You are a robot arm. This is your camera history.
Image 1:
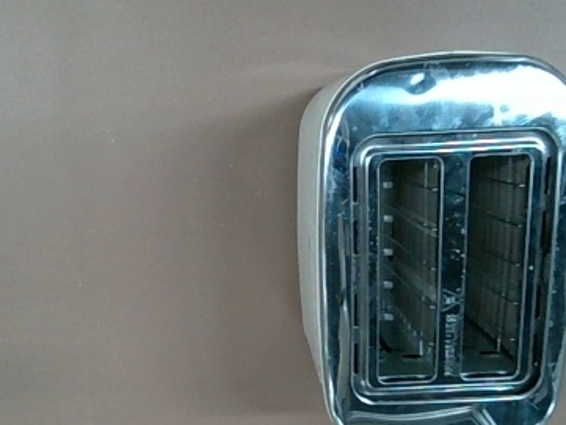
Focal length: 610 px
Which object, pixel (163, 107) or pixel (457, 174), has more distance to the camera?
pixel (163, 107)

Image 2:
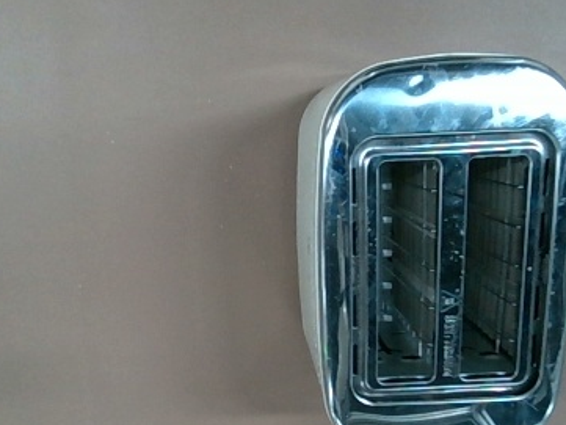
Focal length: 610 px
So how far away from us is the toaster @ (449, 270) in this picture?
37.1 cm

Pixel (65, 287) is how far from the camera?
53.9 cm

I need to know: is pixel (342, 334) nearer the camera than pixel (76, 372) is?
yes

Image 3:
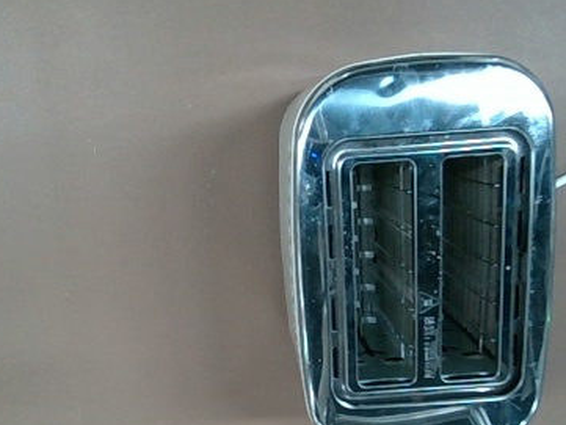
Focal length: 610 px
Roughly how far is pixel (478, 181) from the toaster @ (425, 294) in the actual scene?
8.4 cm

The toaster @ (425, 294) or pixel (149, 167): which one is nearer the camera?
the toaster @ (425, 294)

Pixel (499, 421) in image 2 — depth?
38.6 cm

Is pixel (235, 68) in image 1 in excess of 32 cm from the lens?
yes

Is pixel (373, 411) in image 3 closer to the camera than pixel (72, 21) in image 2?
yes

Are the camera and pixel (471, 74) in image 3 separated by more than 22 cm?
yes

